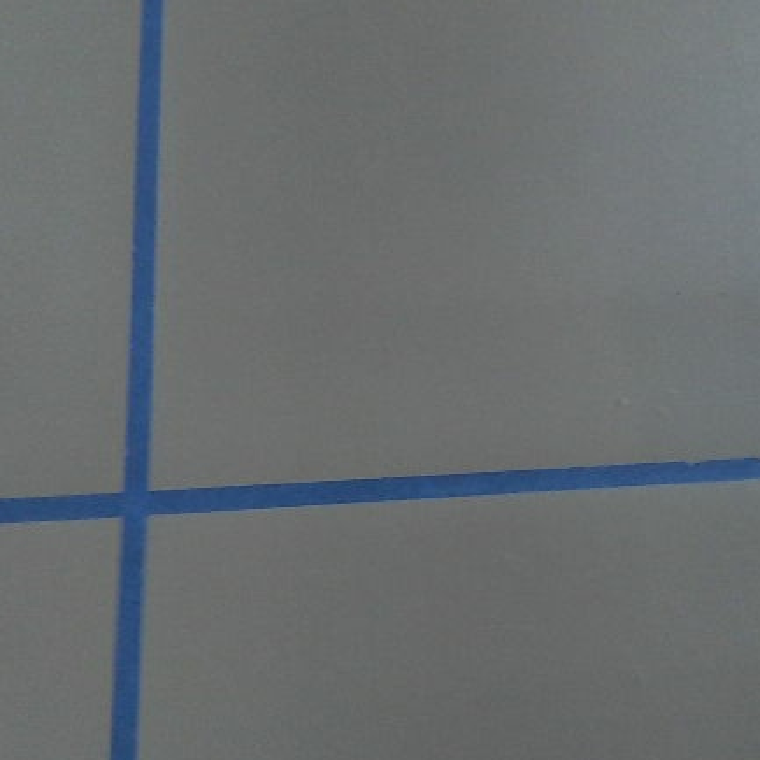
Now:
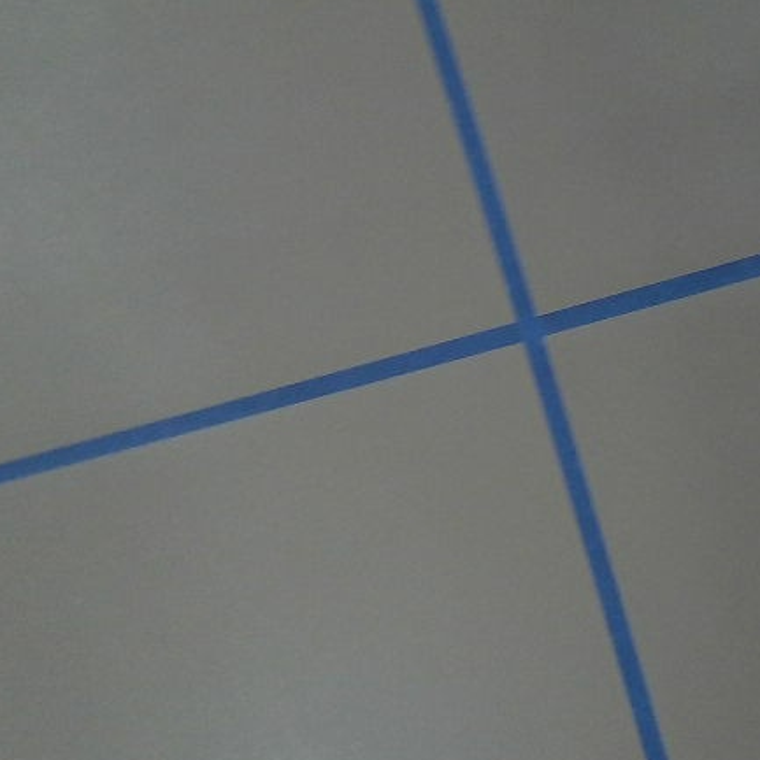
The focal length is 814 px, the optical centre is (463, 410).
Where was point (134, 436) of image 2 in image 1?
out of view
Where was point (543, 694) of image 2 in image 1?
out of view
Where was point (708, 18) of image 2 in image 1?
[225, 243]
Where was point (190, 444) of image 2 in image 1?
out of view
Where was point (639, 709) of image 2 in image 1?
out of view
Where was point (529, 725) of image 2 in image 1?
out of view
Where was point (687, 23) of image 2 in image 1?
[202, 244]
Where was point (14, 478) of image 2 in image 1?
out of view
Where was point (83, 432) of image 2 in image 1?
out of view
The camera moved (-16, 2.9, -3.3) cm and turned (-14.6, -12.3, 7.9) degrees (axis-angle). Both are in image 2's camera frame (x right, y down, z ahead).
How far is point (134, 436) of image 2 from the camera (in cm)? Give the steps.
Match in image 1: out of view, so can't triangulate
Depth: about 42.3 cm
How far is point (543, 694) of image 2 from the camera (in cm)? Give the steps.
Match in image 1: out of view, so can't triangulate
Depth: about 40.2 cm
